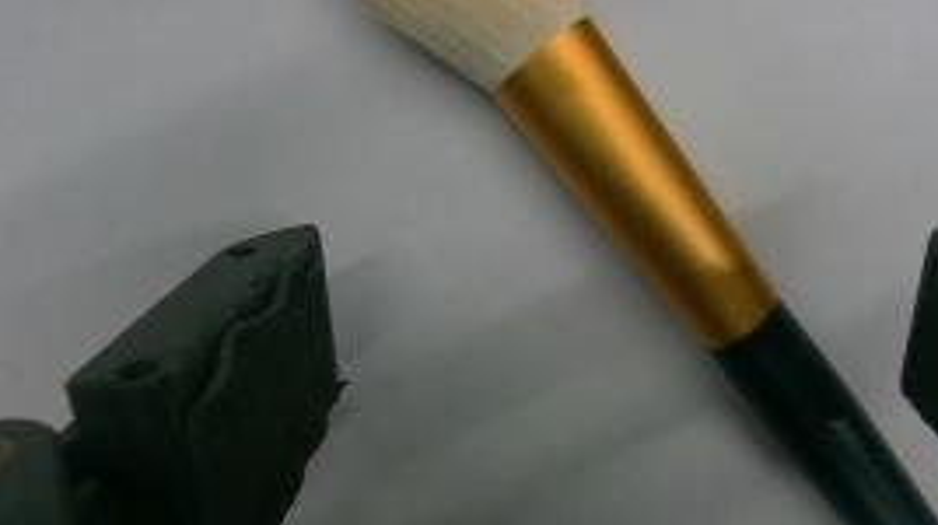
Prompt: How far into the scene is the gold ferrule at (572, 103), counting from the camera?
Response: 3.9 inches or so.

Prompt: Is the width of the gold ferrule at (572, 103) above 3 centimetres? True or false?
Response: False

